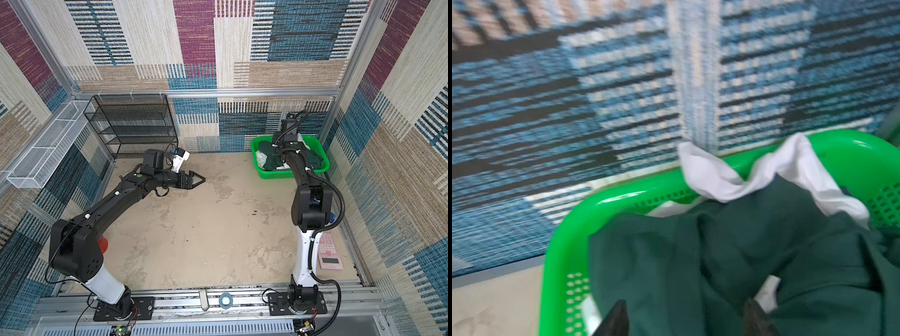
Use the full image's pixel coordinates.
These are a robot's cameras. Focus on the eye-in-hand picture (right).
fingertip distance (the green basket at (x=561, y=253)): 185 millimetres.
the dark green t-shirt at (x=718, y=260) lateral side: Right.
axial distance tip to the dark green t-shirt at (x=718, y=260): 87 millimetres.
